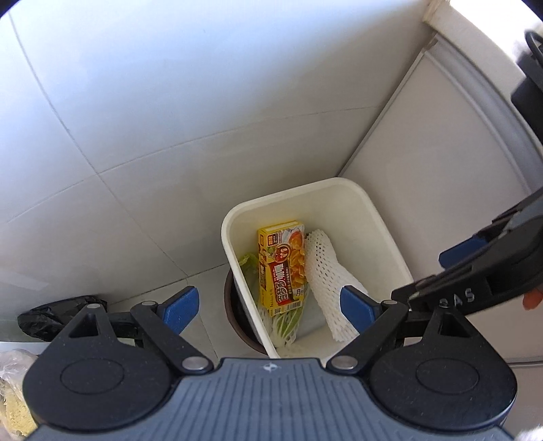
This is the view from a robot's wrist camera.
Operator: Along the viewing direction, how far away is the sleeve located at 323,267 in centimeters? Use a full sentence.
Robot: The estimated depth of the sleeve located at 323,267 from the camera is 35.4 cm.
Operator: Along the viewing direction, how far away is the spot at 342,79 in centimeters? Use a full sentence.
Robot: The estimated depth of the spot at 342,79 from the camera is 19.3 cm.
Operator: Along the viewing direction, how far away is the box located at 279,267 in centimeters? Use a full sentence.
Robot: The estimated depth of the box located at 279,267 from the camera is 36.2 cm.
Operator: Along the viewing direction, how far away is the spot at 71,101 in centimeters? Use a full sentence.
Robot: The estimated depth of the spot at 71,101 from the camera is 10.6 cm.
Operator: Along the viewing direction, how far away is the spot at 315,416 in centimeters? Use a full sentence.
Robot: The estimated depth of the spot at 315,416 from the camera is 4.2 cm.
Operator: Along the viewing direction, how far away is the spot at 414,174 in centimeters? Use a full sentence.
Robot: The estimated depth of the spot at 414,174 from the camera is 24.6 cm.
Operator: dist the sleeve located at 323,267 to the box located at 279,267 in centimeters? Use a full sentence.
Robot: The segment joining the sleeve located at 323,267 and the box located at 279,267 has a length of 6.2 cm.
